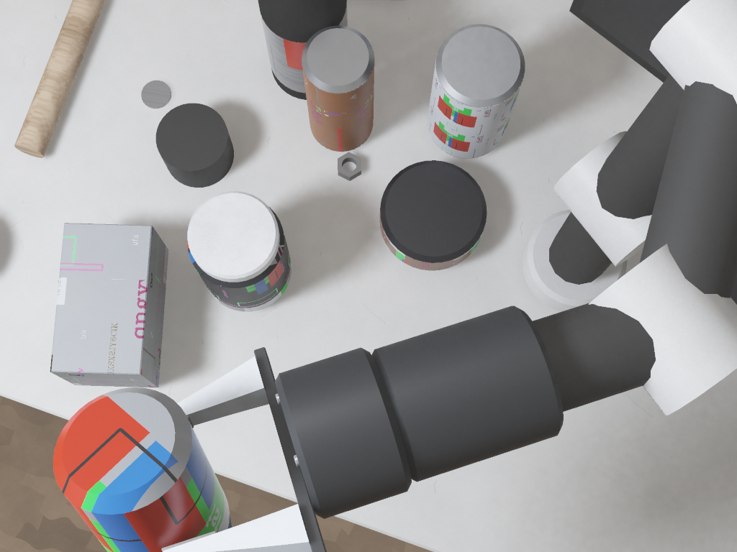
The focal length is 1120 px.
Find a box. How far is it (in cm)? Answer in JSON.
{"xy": [110, 305], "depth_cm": 82.9}
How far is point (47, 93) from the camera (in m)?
0.92
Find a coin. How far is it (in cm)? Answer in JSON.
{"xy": [156, 94], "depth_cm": 94.4}
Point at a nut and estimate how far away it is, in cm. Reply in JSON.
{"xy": [346, 159], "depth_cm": 92.6}
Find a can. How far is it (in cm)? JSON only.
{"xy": [339, 87], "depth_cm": 80.6}
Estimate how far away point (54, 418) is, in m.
1.78
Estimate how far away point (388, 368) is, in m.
0.52
